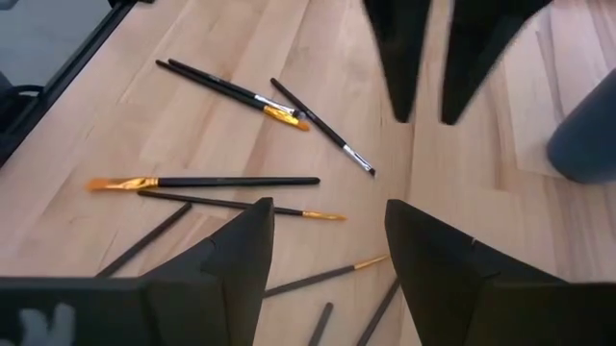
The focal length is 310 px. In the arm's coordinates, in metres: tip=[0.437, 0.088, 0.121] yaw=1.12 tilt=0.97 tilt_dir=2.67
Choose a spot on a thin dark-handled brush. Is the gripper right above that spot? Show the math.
Thin dark-handled brush: pixel (116, 264)
Going straight down, the gripper lands at: (313, 307)
Offset right in the image: about -0.140 m
Offset up in the image: about 0.026 m
Image right, in the arm's axes = (cos(yaw), sin(yaw)) = (cos(1.12), sin(1.12)) = (0.436, 0.900)
Image up, in the arm's axes = (-sin(yaw), cos(yaw)) = (-0.900, 0.436)
Move = offset right * image right + offset up * image up = -0.140 * (0.436, 0.900) + 0.026 * (-0.900, 0.436) = (-0.084, -0.115) m
New position = tip + move = (0.437, 0.088) + (-0.084, -0.115) = (0.353, -0.027) m
Distance to move = sqrt((-0.084)^2 + (-0.115)^2) = 0.142 m
Lined up (within 0.02 m)? 0.142 >= 0.02, so no
